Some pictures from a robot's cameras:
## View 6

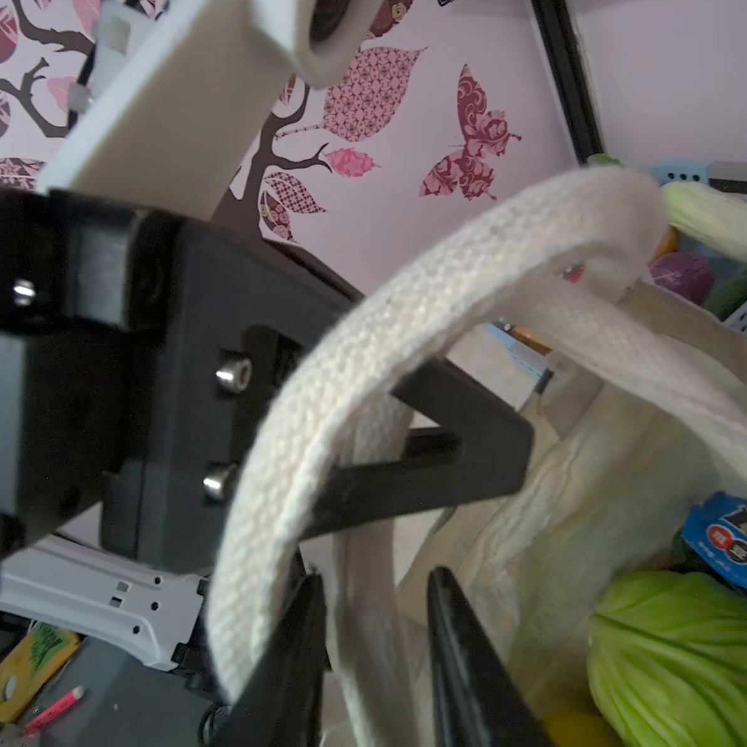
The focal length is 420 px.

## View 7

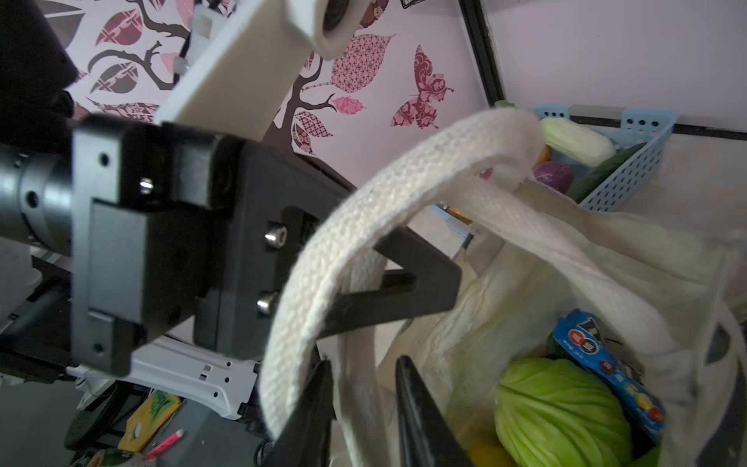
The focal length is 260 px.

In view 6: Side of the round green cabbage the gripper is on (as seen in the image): left
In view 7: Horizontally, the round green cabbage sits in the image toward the right.
